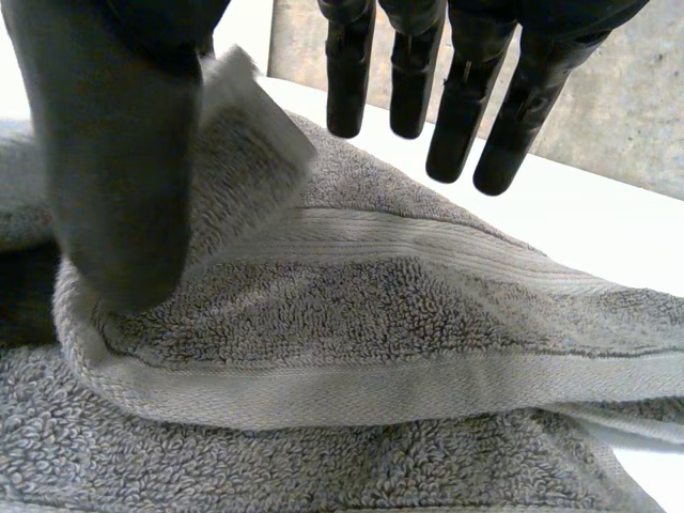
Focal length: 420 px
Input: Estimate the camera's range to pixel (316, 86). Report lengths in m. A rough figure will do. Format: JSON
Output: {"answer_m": 0.84}
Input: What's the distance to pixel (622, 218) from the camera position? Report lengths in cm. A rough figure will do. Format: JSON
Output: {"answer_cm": 41}
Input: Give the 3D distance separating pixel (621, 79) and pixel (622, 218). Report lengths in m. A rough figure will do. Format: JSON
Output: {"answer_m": 0.24}
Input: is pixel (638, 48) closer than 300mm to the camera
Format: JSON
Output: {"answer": false}
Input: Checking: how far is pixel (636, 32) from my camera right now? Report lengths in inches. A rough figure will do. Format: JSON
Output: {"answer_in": 20}
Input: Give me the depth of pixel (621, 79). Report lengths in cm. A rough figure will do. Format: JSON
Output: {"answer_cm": 54}
